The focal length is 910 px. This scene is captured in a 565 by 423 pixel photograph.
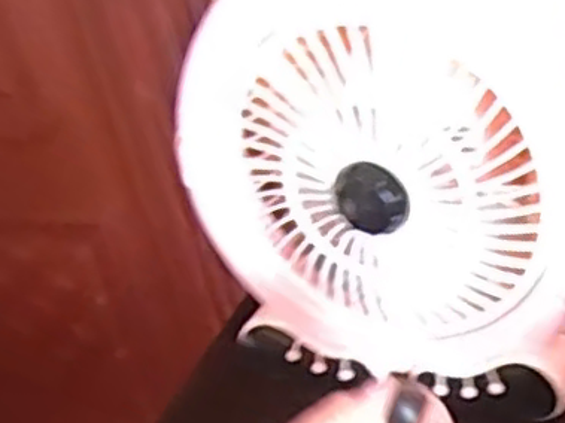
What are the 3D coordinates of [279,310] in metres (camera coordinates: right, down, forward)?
(0.001, 0.059, 0.551)

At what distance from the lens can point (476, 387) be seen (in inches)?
19.28

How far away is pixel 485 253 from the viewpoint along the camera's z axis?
0.467 m

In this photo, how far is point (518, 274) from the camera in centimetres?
46.2

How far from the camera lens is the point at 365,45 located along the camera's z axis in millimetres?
447

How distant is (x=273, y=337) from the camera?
55.4 cm

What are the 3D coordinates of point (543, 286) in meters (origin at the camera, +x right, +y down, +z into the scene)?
(0.134, 0.039, 0.451)

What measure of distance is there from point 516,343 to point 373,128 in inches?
5.42

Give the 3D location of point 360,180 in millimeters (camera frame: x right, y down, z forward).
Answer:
(40, -15, 457)

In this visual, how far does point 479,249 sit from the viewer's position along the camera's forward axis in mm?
467

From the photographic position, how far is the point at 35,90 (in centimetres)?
100.1

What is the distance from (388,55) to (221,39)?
94mm

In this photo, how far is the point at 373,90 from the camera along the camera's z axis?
1.482ft

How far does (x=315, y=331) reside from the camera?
53.4 cm
